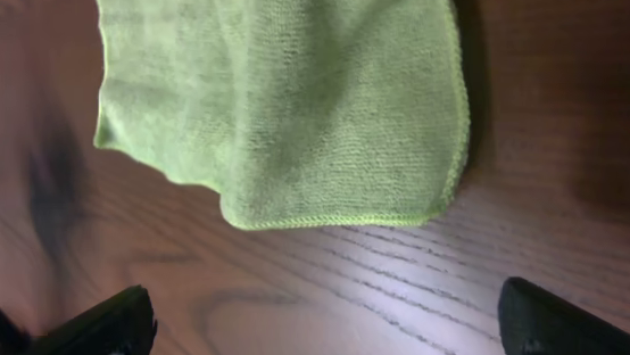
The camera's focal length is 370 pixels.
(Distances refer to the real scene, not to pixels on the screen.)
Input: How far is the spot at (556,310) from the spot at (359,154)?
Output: 9.0 cm
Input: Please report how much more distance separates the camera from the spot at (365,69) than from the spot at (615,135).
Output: 3.4 cm
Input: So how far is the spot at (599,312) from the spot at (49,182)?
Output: 42.9 cm
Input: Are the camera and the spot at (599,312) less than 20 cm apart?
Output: Yes
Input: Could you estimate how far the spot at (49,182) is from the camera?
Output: 36.0 cm
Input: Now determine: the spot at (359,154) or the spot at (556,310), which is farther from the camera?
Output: The spot at (359,154)
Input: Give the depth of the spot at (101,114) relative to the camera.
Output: 27.0 cm
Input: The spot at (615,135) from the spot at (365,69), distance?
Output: 8.4 cm
